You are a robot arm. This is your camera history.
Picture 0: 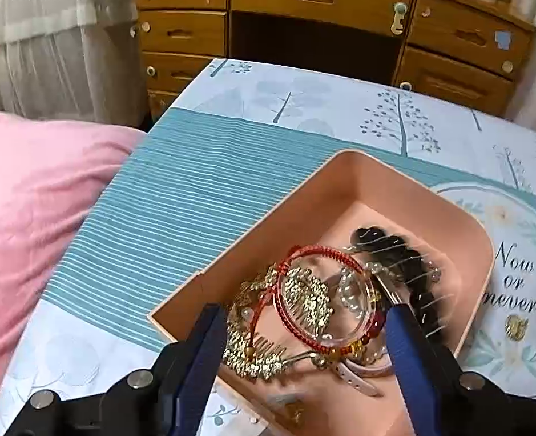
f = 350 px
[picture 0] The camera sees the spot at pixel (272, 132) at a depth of 321 mm.
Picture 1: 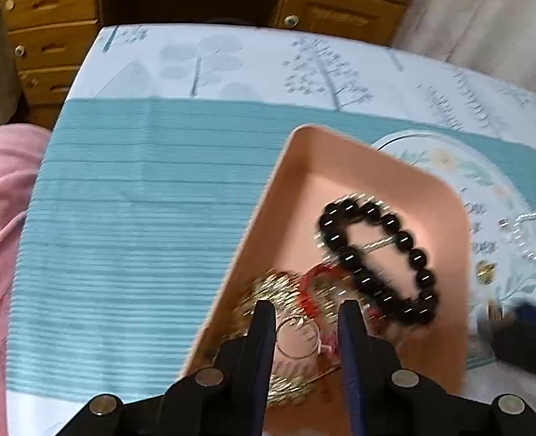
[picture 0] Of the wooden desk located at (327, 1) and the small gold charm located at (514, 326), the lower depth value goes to the small gold charm.
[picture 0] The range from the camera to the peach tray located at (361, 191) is 258 mm.
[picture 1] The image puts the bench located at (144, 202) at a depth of 220 mm.
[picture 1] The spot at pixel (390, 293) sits 176 mm from the camera.
